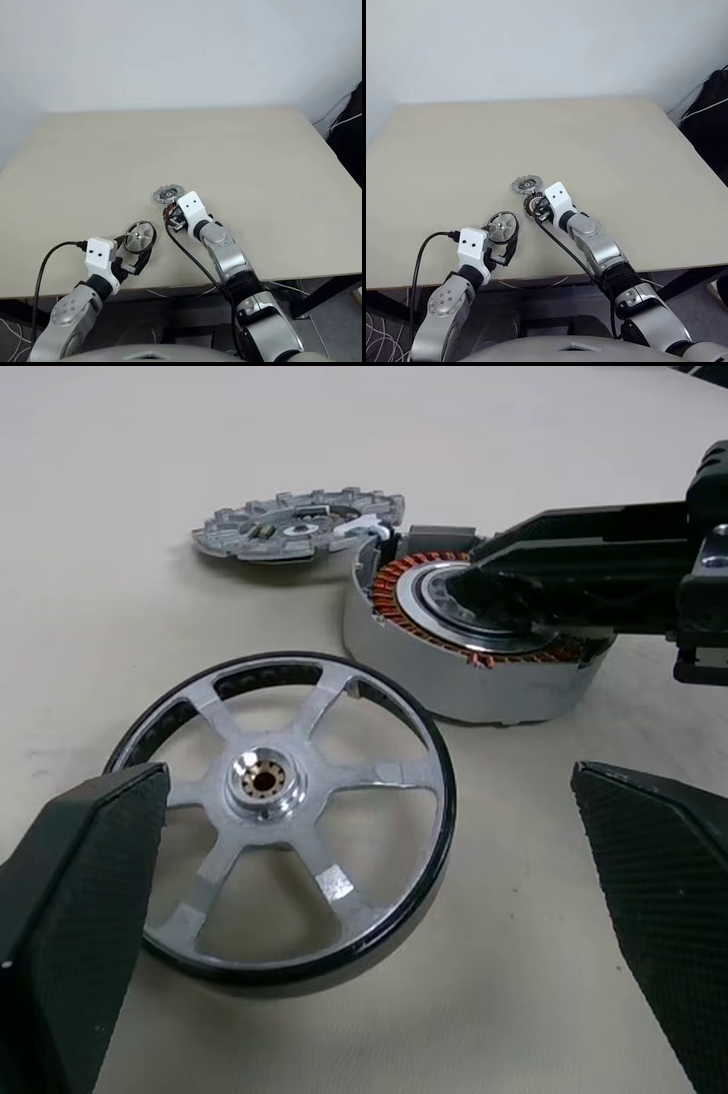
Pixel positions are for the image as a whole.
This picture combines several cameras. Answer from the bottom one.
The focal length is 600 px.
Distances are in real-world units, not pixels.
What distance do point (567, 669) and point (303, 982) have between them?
0.394 ft

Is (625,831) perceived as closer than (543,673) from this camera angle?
Yes

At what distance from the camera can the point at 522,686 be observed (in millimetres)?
182

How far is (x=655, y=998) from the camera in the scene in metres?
0.082

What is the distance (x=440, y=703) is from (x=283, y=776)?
0.072m

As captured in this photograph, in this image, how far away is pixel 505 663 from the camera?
177mm

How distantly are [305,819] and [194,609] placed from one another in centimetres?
12.0

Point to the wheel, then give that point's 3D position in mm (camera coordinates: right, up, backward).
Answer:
[286, 819], at (-17, -19, -126)

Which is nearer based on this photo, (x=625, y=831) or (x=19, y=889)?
(x=19, y=889)

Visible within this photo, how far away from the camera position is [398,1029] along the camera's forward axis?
0.122 meters

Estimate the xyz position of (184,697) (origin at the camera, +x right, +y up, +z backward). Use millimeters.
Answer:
(-45, 8, -148)

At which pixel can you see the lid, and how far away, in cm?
(291, 522), 25.8 cm

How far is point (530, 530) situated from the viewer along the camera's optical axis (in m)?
0.199

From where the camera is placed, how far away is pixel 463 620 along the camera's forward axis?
0.198 metres

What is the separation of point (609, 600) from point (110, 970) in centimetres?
15.8

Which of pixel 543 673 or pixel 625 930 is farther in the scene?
pixel 543 673

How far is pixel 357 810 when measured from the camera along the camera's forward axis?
160 mm

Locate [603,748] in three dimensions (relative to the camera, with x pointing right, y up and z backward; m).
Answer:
(0.075, -0.006, -0.196)

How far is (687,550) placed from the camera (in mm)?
156
